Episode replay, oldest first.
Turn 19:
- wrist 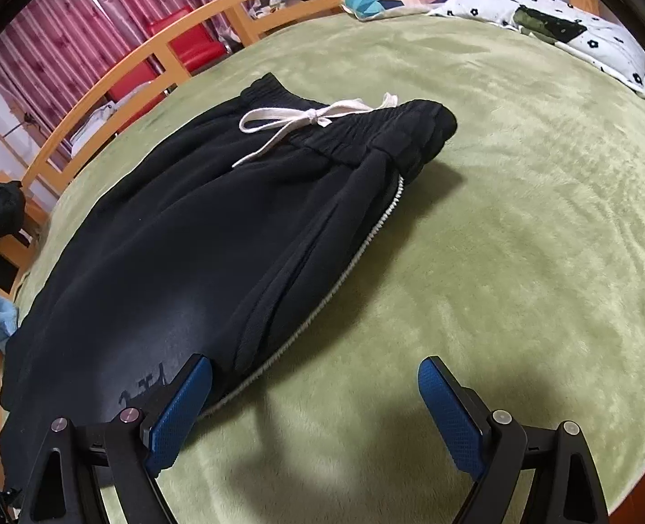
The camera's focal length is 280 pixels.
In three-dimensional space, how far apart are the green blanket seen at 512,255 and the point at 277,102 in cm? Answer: Around 28.2 centimeters, point to point.
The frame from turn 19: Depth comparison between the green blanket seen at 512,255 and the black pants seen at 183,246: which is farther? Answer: The black pants, it's more distant.
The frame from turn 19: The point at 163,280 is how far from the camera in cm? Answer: Roughly 19.4 centimeters.
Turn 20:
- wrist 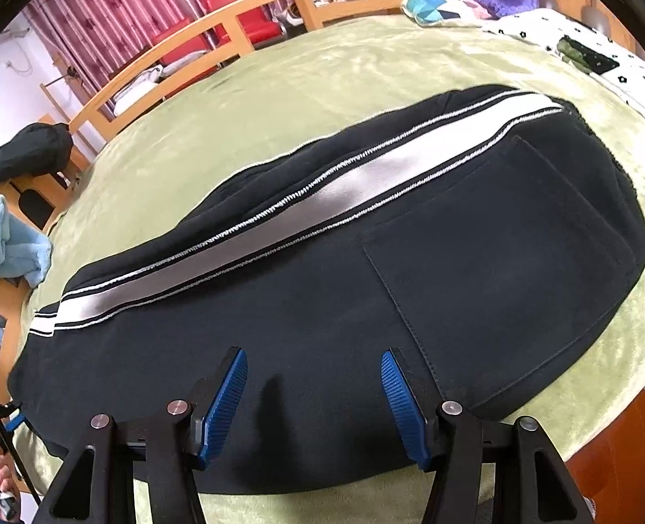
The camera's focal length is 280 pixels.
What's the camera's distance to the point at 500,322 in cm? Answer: 14.0 centimeters.
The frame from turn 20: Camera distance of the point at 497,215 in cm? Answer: Around 17.4 centimeters.
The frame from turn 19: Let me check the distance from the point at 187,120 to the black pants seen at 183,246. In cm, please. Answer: Approximately 43.4 centimeters.
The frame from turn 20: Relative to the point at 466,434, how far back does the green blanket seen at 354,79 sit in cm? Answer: The gap is 36.4 centimeters.
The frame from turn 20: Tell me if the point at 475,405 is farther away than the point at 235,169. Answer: no
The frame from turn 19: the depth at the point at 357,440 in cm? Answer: 10.9 centimeters from the camera.
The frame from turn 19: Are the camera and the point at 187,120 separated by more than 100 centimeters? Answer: no
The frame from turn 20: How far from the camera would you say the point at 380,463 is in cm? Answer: It's 12.5 centimeters away.
